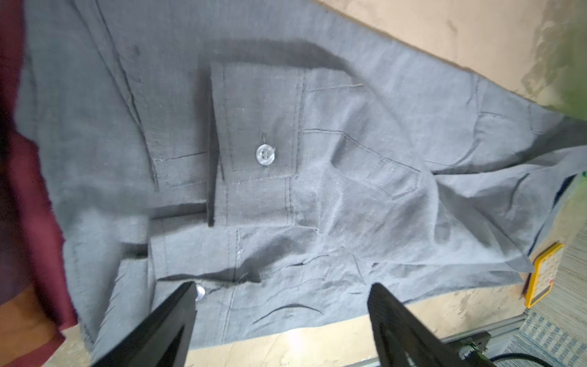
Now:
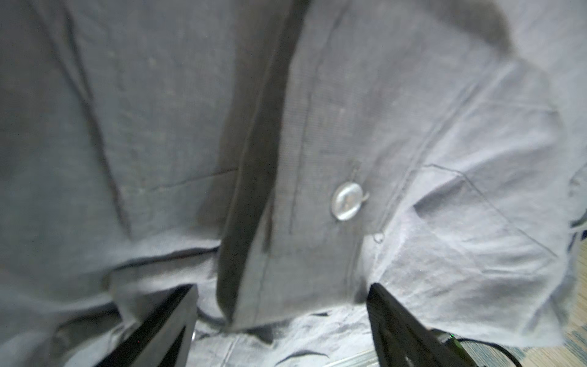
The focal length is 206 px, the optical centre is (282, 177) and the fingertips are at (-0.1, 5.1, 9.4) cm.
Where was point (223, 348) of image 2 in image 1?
[227, 297]
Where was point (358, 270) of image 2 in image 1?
[297, 204]
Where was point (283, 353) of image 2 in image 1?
[275, 299]
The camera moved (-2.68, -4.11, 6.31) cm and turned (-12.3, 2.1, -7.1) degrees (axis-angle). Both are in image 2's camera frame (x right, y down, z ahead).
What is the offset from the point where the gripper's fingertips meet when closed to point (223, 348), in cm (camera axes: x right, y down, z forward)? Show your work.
Same point in image 1: (227, 297)
Lens distortion: small
With the camera's turn undone = (227, 297) rotated by (12.3, -2.1, 7.1) degrees = (213, 237)
Shift in y = 237 − 348 = -111 px
Pixels from centre = 237 − 177 = 60 px
Depth = (focal length × move down − pixels from centre × move ahead) ÷ shift = (206 × (-4.11) − 60 × 6.31) ÷ (-111) = (-846.66 − 378.6) ÷ (-111) = -1225.26 ÷ (-111) = 11.0 cm
Right of the camera ≈ -3.1 cm
Down from the camera ≈ 8.5 cm
From the fingertips = (right, down, depth) − fingertips = (-3.1, 8.5, 11.0) − (-0.1, 5.1, 9.4) = (-3.0, 3.4, 1.6) cm
Would the fingertips close on that exact spot? no
